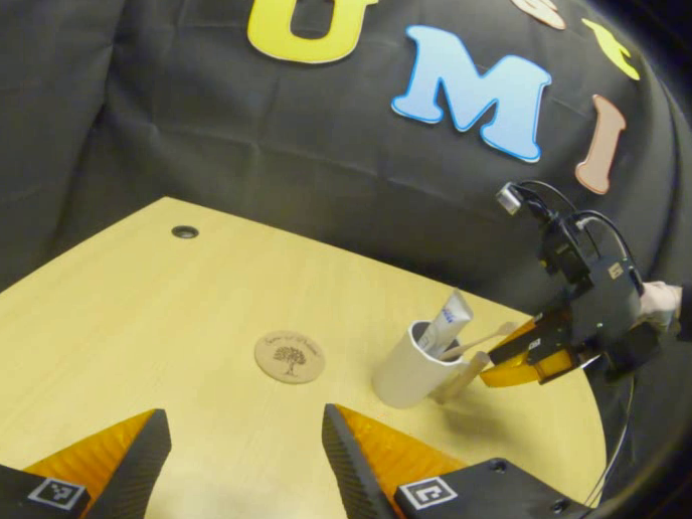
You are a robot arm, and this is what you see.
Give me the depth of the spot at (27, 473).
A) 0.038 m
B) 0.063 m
A) 0.038 m
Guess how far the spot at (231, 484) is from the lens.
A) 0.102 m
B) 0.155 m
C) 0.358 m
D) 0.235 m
D) 0.235 m
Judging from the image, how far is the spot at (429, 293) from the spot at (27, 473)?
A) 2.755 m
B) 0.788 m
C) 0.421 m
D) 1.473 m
B) 0.788 m
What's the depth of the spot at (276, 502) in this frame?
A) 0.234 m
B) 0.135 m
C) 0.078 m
A) 0.234 m
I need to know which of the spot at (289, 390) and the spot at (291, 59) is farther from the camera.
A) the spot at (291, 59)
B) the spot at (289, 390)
A) the spot at (291, 59)
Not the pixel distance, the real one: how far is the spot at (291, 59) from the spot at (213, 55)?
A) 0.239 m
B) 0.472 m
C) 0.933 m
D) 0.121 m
A) 0.239 m
